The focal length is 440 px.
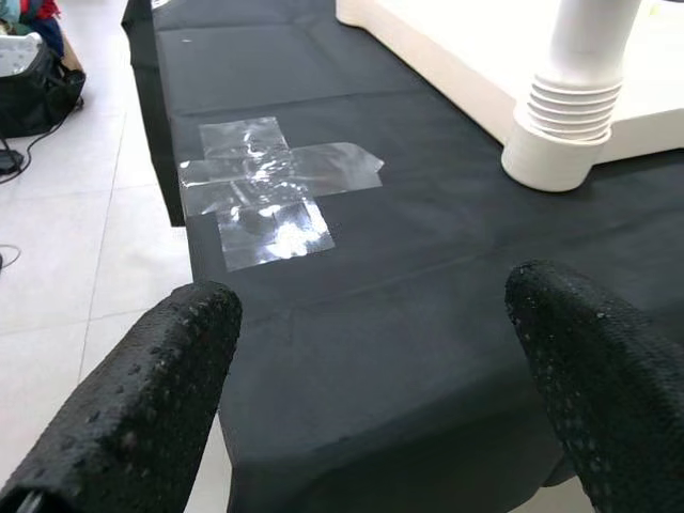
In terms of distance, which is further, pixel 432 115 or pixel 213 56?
pixel 213 56

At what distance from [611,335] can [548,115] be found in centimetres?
21.4

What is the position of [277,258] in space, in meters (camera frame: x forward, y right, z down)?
(0.219, -0.034, 0.000)

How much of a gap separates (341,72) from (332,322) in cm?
27.9

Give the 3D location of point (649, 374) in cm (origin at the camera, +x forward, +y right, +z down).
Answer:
(6.1, 4.3, 1.7)

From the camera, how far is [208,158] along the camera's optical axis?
28.0 cm

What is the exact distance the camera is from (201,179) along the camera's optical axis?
0.872ft

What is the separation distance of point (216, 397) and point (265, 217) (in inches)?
6.45

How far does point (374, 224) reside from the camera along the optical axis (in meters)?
0.24

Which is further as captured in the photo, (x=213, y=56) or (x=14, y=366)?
(x=14, y=366)

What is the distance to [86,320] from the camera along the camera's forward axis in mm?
1027

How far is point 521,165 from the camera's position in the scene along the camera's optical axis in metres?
0.27

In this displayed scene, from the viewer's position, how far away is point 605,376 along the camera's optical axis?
68mm

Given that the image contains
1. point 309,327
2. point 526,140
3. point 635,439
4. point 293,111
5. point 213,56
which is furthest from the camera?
point 213,56

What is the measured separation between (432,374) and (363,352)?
0.03 m

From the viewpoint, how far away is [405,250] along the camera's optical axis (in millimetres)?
227

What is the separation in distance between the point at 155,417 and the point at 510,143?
0.27m

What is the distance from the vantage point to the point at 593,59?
0.22 m

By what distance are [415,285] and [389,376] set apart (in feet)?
0.17

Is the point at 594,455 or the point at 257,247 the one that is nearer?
the point at 594,455

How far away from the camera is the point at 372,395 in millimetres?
168

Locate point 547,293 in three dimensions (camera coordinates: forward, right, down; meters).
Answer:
(0.085, 0.040, 0.007)

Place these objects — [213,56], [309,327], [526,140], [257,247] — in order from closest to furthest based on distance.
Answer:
[309,327] < [257,247] < [526,140] < [213,56]
